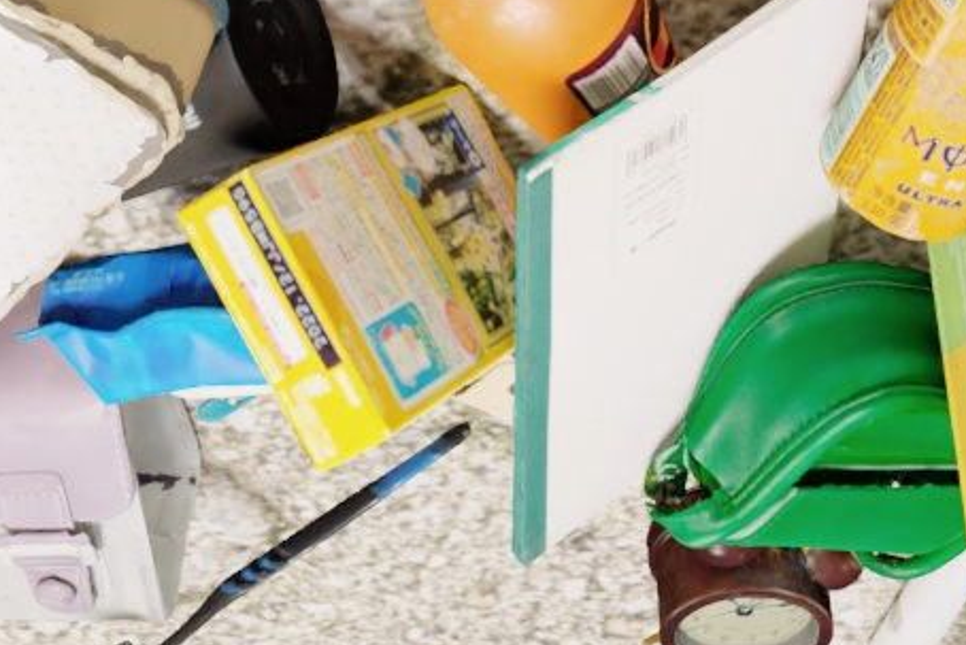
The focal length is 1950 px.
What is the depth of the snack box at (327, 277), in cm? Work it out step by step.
Opposite edges: (232, 319), (512, 167)
True size: about 10.0 cm
Size in the image = sqrt((512 - 232)^2 + (319 - 167)^2) = 319 px
Depth = focal length * true size / size in the image = 1950 * 10.0 / 319 = 61.1 cm
